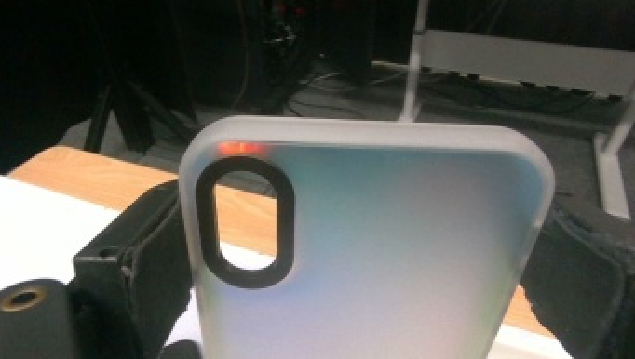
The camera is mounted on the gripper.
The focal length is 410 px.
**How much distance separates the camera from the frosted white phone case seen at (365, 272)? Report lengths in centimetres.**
8.2

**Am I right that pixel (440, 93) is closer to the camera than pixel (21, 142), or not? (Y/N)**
N

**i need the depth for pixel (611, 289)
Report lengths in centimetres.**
6.7

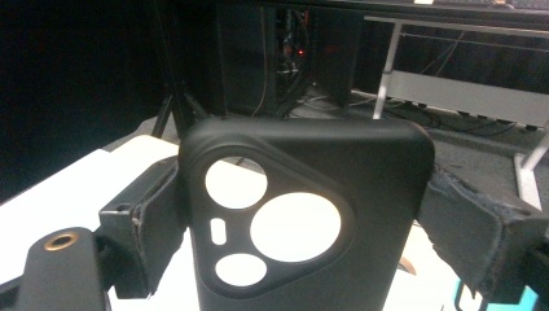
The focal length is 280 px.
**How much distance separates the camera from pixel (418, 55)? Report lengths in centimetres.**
157.4

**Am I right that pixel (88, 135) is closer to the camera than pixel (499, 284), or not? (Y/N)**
N

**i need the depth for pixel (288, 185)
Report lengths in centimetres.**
8.1

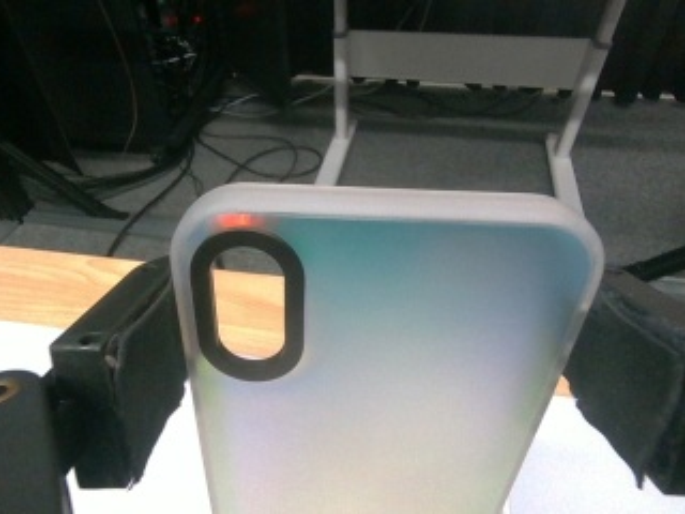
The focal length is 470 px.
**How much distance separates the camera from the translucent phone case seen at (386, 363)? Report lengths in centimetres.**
8.1

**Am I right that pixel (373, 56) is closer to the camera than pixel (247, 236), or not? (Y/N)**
N

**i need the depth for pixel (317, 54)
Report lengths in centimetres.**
192.8

